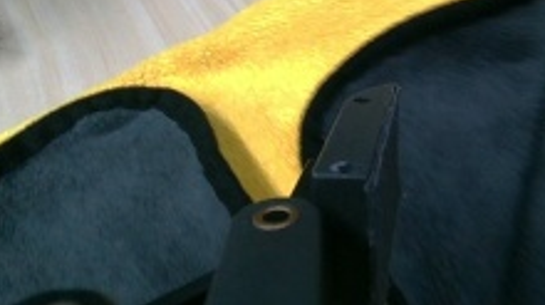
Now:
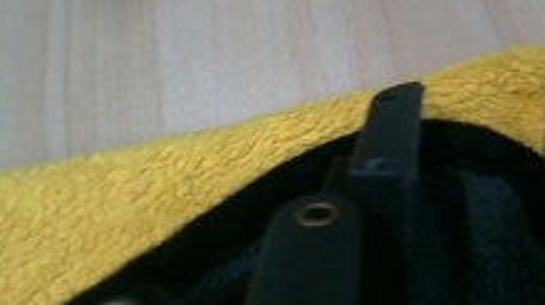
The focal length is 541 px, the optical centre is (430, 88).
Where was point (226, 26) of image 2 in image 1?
[5, 94]
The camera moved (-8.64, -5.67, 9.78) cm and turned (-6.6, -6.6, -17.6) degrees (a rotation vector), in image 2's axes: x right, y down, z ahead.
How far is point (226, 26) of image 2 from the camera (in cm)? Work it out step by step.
Same point in image 1: (5, 94)
Lens distortion: small
Without the rotation = (5, 94) rotated by (6.6, 6.6, 17.6) degrees = (116, -78)
Shift in x = 116 − 226 = -110 px
Pixels from centre = 116 − 430 = -314 px
Depth = (focal length × move right − pixels from centre × move ahead) ÷ shift = (541 × (-8.64) − (-314) × 9.78) ÷ (-110) = (-4674.24 − (-3070.92)) ÷ (-110) = -1603.32 ÷ (-110) = 14.6 cm
